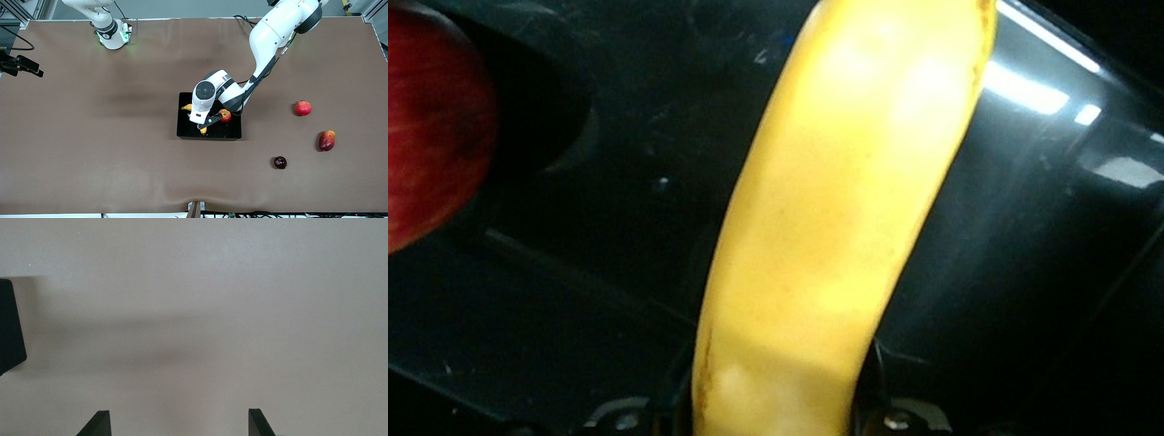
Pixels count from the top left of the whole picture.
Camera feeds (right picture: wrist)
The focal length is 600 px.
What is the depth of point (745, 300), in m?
0.120
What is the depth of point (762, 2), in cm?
18.0
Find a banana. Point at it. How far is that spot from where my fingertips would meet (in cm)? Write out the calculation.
Where the fingertips would meet: pixel (777, 401), depth ≈ 16.4 cm
Banana: pixel (841, 230), depth ≈ 11.3 cm
Forward = object depth - fingertip depth = 11.3 - 16.4 = -5.1 cm
Right of the fingertips ≈ 1.5 cm
Down from the fingertips ≈ -5.2 cm
Straight-line distance = sqrt(forward^2 + right^2 + down^2) = sqrt((-5.1)^2 + 1.5^2 + (-5.2)^2) = 7.4 cm
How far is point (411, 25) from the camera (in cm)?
13.9
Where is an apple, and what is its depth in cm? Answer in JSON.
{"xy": [388, 153], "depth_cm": 12.9}
